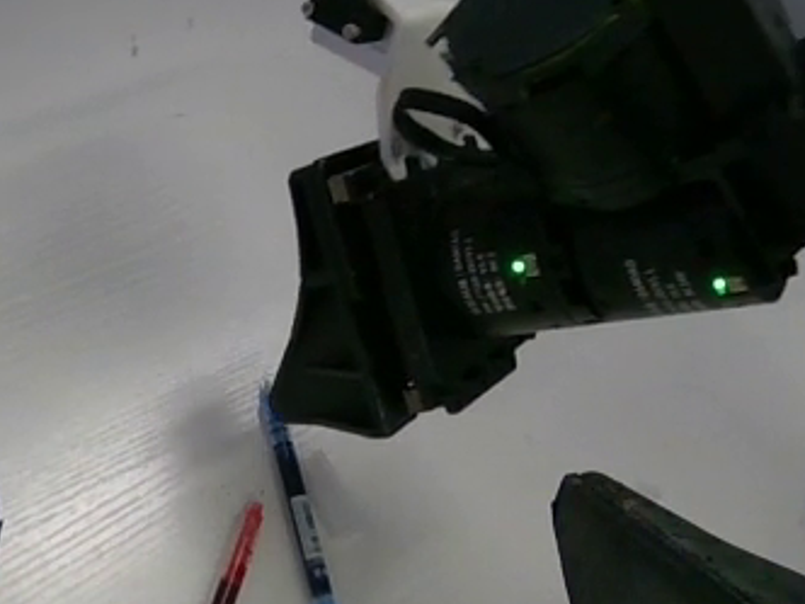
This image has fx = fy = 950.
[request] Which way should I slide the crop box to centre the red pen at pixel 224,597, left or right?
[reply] Left.
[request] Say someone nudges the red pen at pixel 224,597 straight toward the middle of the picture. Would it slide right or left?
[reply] Right.
